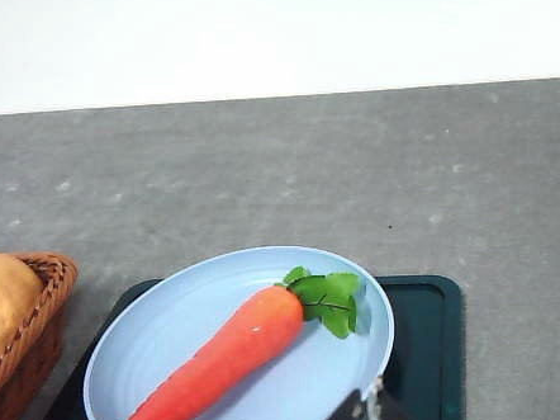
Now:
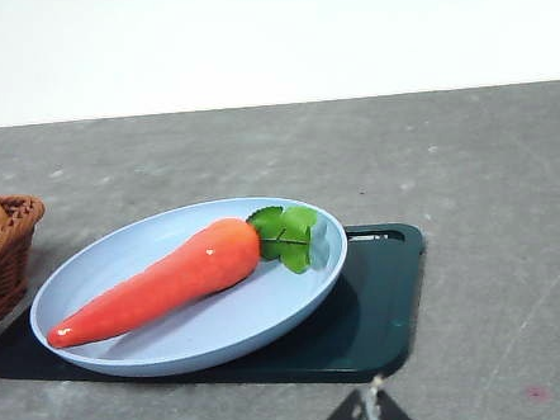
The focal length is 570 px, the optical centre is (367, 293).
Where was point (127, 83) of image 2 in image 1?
[124, 74]
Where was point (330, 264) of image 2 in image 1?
[373, 332]
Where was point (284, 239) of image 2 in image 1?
[325, 302]
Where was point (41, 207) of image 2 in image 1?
[73, 270]
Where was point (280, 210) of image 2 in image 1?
[321, 277]
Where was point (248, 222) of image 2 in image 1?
[290, 289]
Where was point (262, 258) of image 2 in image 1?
[304, 321]
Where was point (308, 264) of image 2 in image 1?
[351, 329]
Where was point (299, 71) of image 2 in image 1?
[308, 64]
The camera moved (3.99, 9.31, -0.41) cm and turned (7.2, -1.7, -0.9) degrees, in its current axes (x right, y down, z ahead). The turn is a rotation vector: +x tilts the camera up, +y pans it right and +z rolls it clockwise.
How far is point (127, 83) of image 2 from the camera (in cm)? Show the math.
Match in image 1: (124, 74)
Lens distortion: small
Corrected for the turn = (124, 74) rotated by (-7.2, 1.7, 0.9) degrees = (155, 151)
Parallax in y = 151 - 83 = 68 px
Pixels from centre = 151 - 293 = -142 px
Depth = (focal length * move down - pixels from centre * move ahead) / parallax = (570 * 9.31 - (-142) * (-0.41)) / 68 = (5306.7 - 58.22) / 68 = 5248.48 / 68 = 77.2 cm
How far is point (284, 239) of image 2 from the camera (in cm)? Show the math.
Match in image 1: (325, 302)
Lens distortion: small
Corrected for the turn = (325, 302) rotated by (-7.2, 1.7, 0.9) degrees = (341, 374)
Parallax in y = 374 - 239 = 135 px
Pixels from centre = 374 - 293 = 81 px
Depth = (focal length * move down - pixels from centre * move ahead) / parallax = (570 * 9.31 - 81 * (-0.41)) / 135 = (5306.7 - (-33.21)) / 135 = 5339.91 / 135 = 39.6 cm
